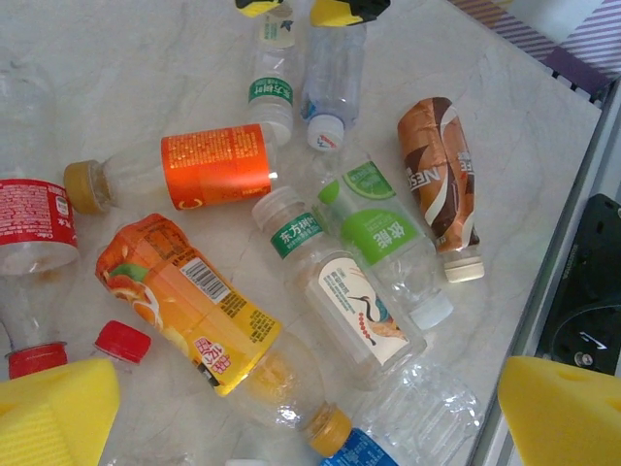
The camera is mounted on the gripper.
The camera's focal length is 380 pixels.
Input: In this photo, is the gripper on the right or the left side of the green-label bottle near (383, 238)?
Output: Left.
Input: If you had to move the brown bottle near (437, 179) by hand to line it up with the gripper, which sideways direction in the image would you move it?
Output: Left.
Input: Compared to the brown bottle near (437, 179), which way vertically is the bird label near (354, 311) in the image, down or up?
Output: Down.
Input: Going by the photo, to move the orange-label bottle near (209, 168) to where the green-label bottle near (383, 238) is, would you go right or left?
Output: Right.
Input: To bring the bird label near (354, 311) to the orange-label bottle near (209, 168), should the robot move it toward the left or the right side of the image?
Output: Left.
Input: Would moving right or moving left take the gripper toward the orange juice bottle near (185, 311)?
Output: Left.
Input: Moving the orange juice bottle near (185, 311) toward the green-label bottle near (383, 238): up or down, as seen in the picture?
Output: Up.
